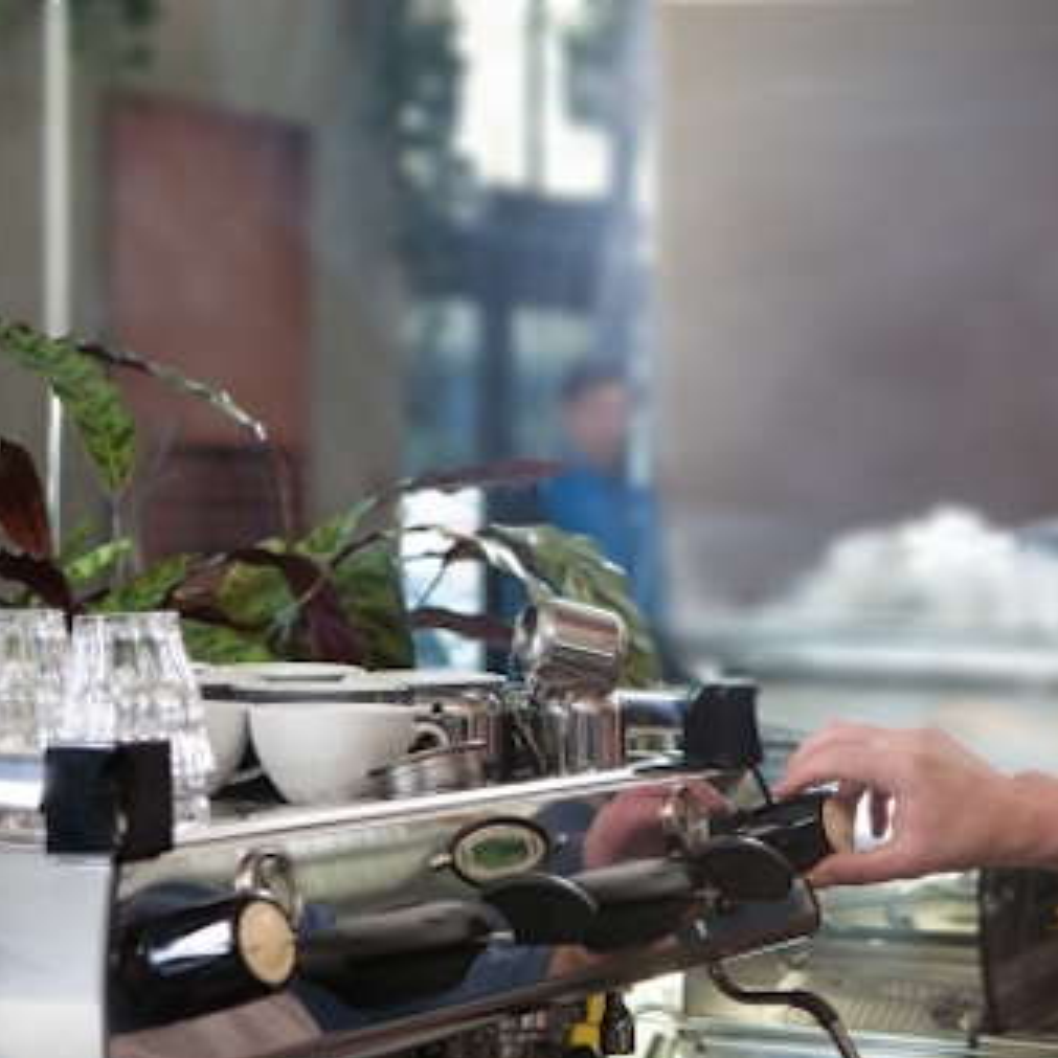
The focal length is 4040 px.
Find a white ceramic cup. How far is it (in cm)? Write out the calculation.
Pixel: (334, 745)
Edges: (255, 755), (447, 736)
Span in pixels = sqrt((447 - 255)^2 + (755 - 736)^2) = 193 px
Actual span ≈ 9.2 cm
Depth = focal length * actual span / span in pixels = 4040 * 9.2 / 193 = 192.6 cm
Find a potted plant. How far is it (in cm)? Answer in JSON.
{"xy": [274, 569], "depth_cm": 234.2}
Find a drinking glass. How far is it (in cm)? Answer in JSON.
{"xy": [4, 695], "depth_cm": 190.0}
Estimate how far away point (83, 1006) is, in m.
1.633
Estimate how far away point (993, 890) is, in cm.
244.8
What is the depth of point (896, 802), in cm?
228.3
